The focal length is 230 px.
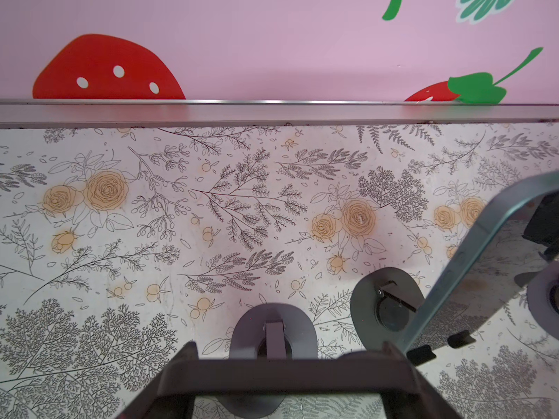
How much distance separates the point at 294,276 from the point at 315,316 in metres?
0.04

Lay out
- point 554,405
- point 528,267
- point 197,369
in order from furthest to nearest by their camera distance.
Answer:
point 554,405 → point 528,267 → point 197,369

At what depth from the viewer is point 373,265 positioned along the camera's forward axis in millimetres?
246

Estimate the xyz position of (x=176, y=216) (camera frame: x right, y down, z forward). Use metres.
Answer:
(-0.103, 0.007, 0.242)

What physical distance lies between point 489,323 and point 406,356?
16.4 cm

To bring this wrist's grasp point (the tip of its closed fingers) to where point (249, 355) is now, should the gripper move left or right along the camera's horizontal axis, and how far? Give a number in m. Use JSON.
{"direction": "left", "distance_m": 0.031}

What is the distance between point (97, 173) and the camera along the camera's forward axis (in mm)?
246

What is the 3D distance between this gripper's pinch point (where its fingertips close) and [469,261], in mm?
82

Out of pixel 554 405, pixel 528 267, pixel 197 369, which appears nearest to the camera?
pixel 197 369

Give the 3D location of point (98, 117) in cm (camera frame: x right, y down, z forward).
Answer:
(-19.5, -9.3, 26.8)

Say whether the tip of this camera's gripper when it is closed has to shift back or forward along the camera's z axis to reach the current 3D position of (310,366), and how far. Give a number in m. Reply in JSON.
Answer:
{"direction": "back", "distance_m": 0.033}

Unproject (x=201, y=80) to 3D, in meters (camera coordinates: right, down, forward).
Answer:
(-0.086, -0.132, 0.270)

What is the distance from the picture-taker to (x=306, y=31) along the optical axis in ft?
0.74

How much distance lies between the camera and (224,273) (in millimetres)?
232

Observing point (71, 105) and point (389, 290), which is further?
point (71, 105)

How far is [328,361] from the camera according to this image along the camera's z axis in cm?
5.9

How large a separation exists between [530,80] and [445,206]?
0.680 ft

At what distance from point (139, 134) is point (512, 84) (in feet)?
1.54

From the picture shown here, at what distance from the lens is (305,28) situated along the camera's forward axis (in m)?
0.22

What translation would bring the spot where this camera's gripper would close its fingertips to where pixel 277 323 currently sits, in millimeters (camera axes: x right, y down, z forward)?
(-5, 47, 129)

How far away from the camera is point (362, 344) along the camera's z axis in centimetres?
22.5

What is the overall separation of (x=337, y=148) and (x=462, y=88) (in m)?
0.20

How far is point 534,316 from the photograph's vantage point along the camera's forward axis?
0.25 metres

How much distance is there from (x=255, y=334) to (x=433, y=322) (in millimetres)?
152

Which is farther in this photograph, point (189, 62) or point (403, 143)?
point (403, 143)

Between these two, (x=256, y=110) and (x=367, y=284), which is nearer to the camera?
(x=367, y=284)

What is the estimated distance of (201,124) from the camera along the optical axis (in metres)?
0.27
